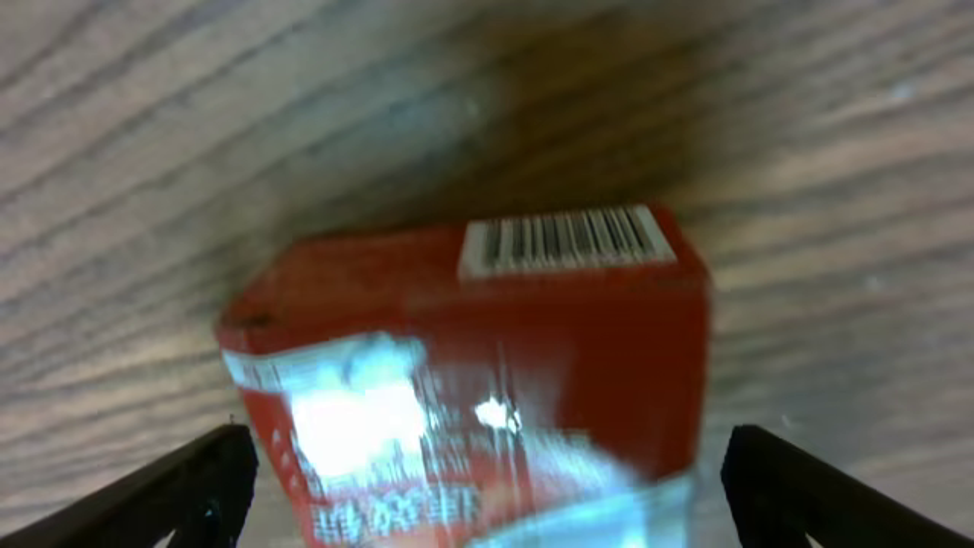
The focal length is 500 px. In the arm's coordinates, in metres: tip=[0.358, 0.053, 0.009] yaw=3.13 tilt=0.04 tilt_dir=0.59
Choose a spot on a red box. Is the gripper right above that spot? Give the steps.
Red box: pixel (467, 358)
Where the gripper would land: (481, 453)
Gap right in the image ≈ -0.001 m
Gap up in the image ≈ 0.032 m
Image right, in the arm's axes = (cos(yaw), sin(yaw)) = (cos(3.13), sin(3.13)) = (-1.000, 0.012)
Image up, in the arm's axes = (-sin(yaw), cos(yaw)) = (-0.012, -1.000)
Move = gap right · image right + gap up · image up = -0.001 · (-1.000, 0.012) + 0.032 · (-0.012, -1.000) = (0.001, -0.032) m
New position = tip + move = (0.358, 0.053) + (0.001, -0.032) = (0.359, 0.021) m
Length of the move = √(0.001² + (-0.032)²) = 0.032 m
Lined up (within 0.02 m)? 0.032 ≥ 0.02, so no
